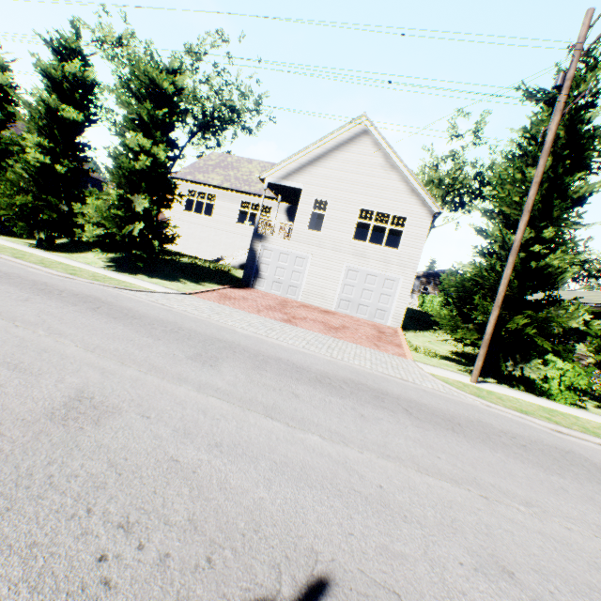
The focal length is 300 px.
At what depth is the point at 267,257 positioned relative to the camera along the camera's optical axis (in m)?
19.0

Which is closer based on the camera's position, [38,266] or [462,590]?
[462,590]

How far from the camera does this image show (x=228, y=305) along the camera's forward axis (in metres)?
13.5

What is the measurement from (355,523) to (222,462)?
59.1 inches

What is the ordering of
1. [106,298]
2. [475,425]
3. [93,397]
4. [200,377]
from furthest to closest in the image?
[106,298]
[475,425]
[200,377]
[93,397]

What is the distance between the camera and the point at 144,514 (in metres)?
2.47

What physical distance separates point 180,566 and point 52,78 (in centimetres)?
2185

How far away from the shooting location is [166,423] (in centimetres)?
376

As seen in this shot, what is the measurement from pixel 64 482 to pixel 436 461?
180 inches

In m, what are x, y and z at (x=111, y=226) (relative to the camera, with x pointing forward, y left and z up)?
(13.70, 8.62, 3.36)

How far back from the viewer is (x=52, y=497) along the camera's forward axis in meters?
2.42

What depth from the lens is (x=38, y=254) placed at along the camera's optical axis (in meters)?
13.6

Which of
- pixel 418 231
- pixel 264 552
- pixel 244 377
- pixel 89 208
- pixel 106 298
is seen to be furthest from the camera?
pixel 418 231

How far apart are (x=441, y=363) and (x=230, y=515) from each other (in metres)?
12.0

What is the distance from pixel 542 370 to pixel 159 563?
12052mm

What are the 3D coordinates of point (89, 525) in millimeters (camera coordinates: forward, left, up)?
(2271, 1594, -1700)

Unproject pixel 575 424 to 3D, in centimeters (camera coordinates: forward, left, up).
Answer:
(812, -742, -336)

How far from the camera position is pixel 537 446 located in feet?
20.0

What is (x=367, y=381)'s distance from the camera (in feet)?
24.5

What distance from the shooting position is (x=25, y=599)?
1757mm

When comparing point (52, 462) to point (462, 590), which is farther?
point (52, 462)

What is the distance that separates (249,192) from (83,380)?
21.9 metres

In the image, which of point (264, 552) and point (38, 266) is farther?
point (38, 266)
